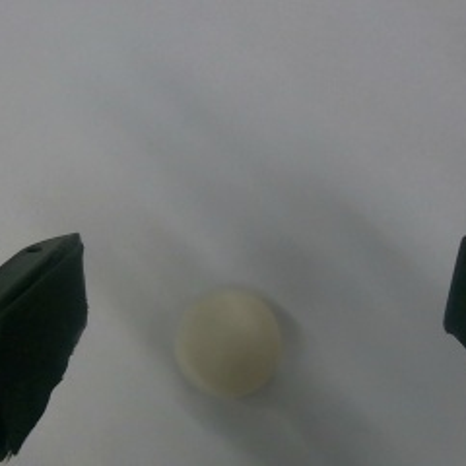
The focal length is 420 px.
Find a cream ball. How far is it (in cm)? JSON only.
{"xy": [230, 342], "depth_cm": 18.1}
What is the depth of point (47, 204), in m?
0.196
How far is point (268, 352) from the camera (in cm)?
18.1
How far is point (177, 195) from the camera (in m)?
0.201
